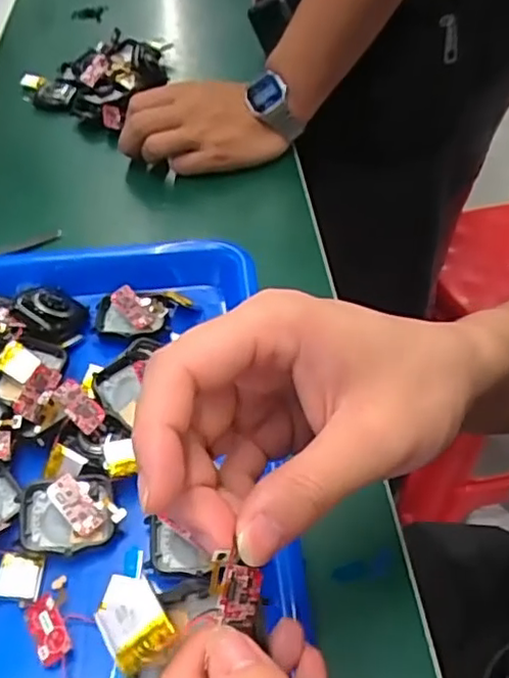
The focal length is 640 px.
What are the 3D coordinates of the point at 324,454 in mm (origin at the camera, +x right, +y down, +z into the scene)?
(22, 37, 204)

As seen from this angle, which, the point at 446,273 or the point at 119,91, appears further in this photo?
the point at 446,273

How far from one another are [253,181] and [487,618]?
0.374m

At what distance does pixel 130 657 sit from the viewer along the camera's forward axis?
18.2 centimetres

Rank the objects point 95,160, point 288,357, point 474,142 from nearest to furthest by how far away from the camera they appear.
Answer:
point 288,357, point 95,160, point 474,142

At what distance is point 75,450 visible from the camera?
0.326m

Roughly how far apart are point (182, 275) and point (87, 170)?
214 mm

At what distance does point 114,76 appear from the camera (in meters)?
0.610

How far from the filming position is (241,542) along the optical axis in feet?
0.631

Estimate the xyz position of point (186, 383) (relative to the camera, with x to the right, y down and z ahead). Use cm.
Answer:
(-2.0, 1.4, 19.1)

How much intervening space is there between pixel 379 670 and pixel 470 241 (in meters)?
0.716

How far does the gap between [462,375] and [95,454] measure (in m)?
0.192

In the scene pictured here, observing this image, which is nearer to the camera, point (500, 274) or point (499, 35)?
point (499, 35)

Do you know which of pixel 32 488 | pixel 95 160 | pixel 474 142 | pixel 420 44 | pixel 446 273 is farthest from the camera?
pixel 446 273

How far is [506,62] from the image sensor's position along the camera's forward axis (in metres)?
0.627

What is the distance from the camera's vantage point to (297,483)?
201 millimetres

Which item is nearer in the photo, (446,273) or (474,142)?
(474,142)

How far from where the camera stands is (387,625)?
28.6 centimetres

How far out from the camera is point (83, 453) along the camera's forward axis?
12.92 inches

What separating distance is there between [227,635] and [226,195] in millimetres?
388

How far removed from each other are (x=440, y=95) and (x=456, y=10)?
71mm

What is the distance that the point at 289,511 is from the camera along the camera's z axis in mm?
198

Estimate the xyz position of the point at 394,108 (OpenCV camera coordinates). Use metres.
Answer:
(0.121, -0.200, 0.563)
